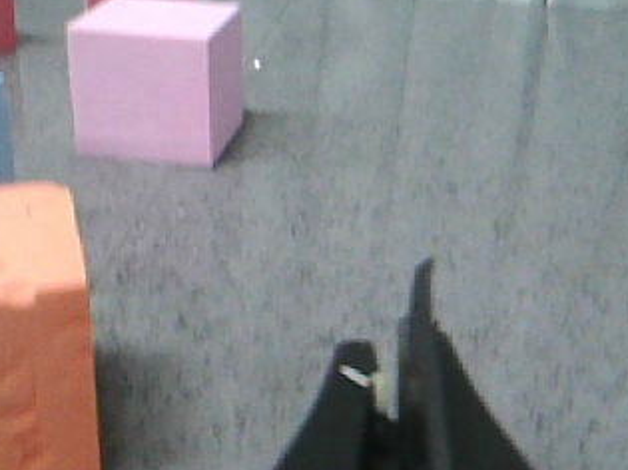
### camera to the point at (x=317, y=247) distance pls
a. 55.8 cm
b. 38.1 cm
b

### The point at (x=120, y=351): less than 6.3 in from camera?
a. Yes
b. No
b

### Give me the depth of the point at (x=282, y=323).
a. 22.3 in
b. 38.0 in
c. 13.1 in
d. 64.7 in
c

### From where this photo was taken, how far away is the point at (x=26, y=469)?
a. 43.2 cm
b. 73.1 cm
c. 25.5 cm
c

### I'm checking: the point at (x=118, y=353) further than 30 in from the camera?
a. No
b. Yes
a

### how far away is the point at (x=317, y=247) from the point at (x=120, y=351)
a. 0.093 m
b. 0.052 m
a

